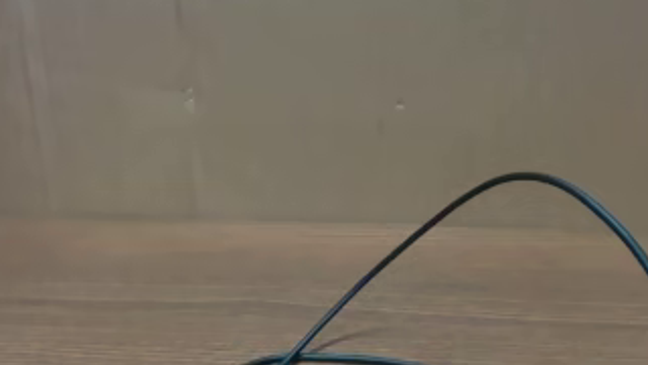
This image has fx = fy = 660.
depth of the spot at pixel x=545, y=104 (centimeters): 59
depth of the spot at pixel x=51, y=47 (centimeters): 62
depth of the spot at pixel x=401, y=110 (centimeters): 60
